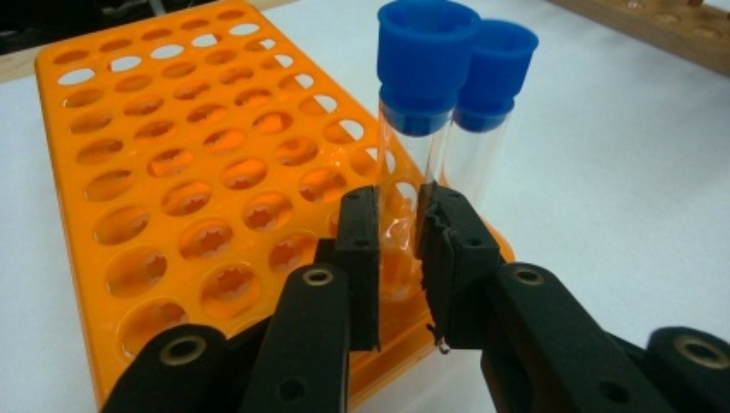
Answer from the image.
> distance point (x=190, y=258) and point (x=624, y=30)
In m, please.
0.371
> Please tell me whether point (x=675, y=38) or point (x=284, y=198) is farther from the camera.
point (x=675, y=38)
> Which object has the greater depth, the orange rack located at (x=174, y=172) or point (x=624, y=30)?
point (x=624, y=30)
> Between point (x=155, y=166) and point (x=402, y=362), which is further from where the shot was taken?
point (x=155, y=166)
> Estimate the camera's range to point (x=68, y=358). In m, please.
0.147
